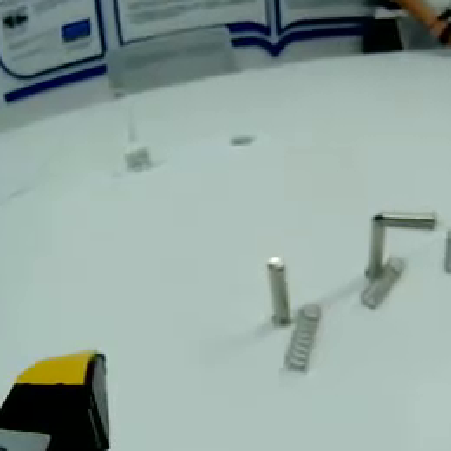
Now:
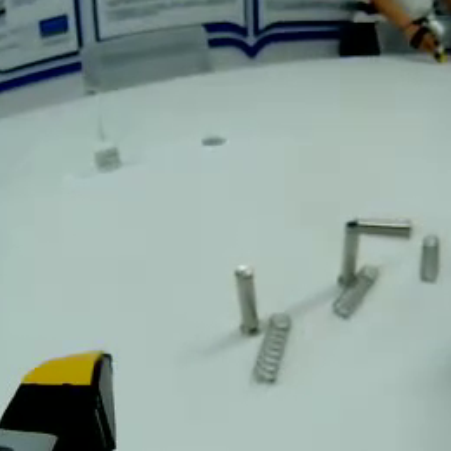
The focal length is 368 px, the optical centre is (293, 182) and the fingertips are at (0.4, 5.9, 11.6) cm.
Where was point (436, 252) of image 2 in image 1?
out of view
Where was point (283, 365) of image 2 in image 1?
[313, 355]
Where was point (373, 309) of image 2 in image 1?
[400, 300]
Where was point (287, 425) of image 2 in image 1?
[315, 412]
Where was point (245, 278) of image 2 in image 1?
[277, 270]
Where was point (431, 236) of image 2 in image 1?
out of view
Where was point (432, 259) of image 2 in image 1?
out of view
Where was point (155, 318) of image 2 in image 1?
[186, 312]
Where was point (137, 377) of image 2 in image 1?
[164, 370]
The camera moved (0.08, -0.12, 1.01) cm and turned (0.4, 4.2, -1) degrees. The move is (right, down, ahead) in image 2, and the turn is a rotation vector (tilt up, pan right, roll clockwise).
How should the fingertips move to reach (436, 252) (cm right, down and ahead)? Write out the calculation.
In image 1: out of view, so can't triangulate
Depth ≈ 31.4 cm
Right of the camera ≈ 13.0 cm
Down from the camera ≈ 6.4 cm
Offset = (right, down, depth) - fingertips = (13.0, 6.4, 31.4) - (0.4, 5.9, 11.6) = (12.6, 0.5, 19.8) cm
Between the fingers? no
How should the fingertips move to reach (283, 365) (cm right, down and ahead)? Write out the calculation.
In image 1: (313, 355)
Lens distortion: too large to triangulate
Depth ≈ 22.6 cm
Right of the camera ≈ -0.7 cm
Down from the camera ≈ 12.3 cm
Offset = (right, down, depth) - fingertips = (-0.7, 12.3, 22.6) - (0.4, 5.9, 11.6) = (-1.1, 6.4, 11.0) cm
Between the fingers? no
